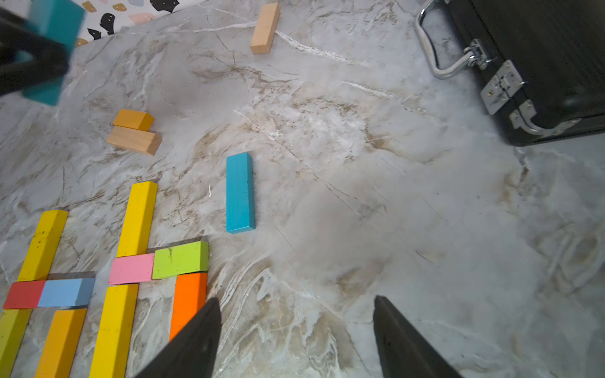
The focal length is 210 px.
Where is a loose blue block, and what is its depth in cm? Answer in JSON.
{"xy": [239, 192], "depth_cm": 24.7}
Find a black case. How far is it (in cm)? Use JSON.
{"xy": [540, 65], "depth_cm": 16.9}
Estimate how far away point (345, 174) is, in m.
0.240
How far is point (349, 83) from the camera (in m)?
0.280
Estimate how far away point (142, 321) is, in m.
0.236
